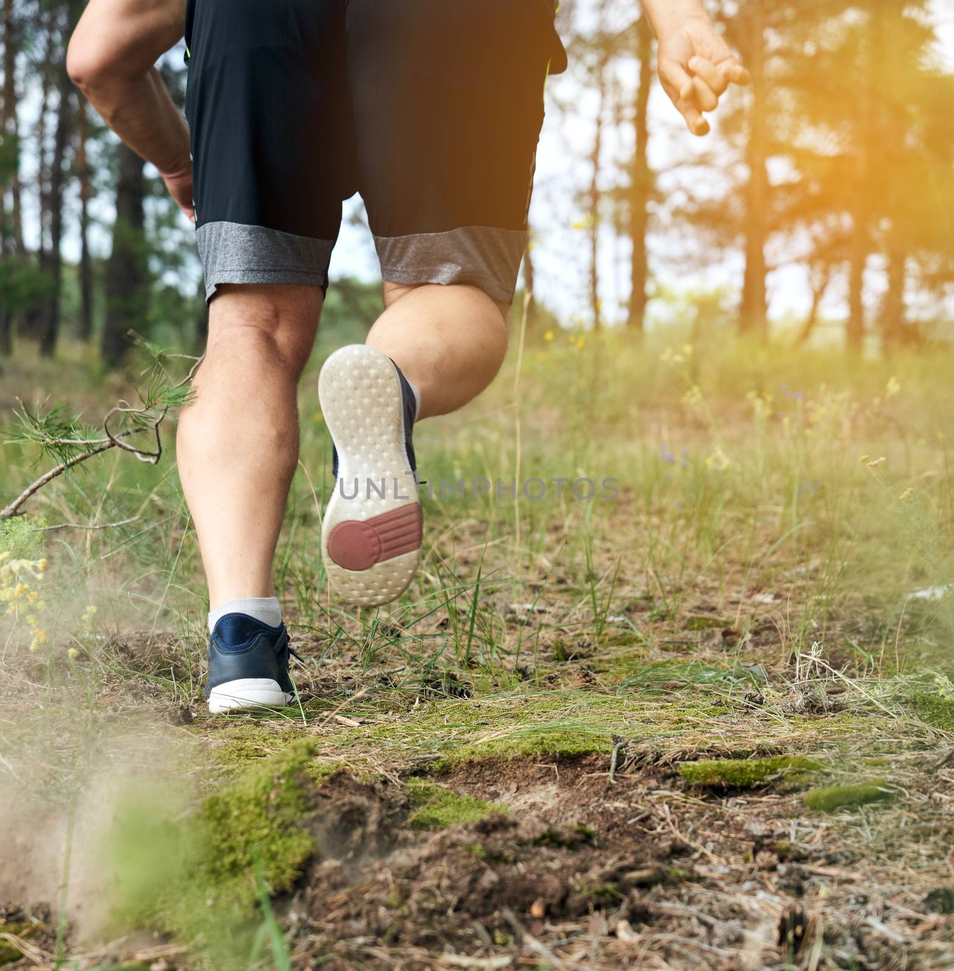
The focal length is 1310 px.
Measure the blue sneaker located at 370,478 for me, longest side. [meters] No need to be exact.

0.3 meters.

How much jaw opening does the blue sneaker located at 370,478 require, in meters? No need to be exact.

0.1 meters.

